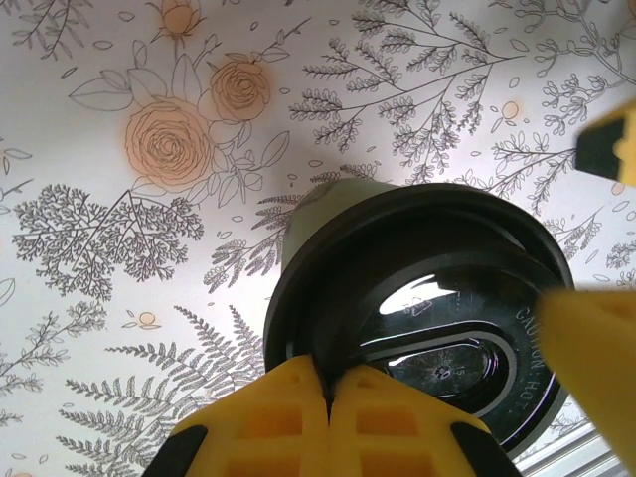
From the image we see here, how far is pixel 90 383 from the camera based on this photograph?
20.9 cm

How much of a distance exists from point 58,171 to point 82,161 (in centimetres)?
1.2

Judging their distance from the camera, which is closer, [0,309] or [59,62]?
[59,62]

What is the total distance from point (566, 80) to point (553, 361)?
18.8cm

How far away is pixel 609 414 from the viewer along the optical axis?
0.208 feet

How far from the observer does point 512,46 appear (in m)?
0.193

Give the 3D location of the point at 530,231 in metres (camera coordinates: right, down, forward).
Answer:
(0.053, -0.002, 0.098)

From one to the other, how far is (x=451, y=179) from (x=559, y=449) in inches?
9.18

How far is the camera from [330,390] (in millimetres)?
78

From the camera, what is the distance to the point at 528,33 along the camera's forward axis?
19.3 cm

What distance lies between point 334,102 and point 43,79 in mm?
127

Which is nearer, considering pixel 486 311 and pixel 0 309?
pixel 486 311

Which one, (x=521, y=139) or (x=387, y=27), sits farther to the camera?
(x=521, y=139)

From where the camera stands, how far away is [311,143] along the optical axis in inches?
7.51

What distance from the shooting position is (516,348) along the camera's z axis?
0.316 ft

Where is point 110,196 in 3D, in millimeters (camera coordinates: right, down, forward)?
(-100, -20, 182)

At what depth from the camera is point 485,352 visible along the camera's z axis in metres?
0.097

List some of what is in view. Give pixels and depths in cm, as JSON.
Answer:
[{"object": "takeout coffee", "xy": [418, 267], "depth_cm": 8.1}, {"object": "black lid", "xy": [418, 297], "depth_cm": 8.6}]
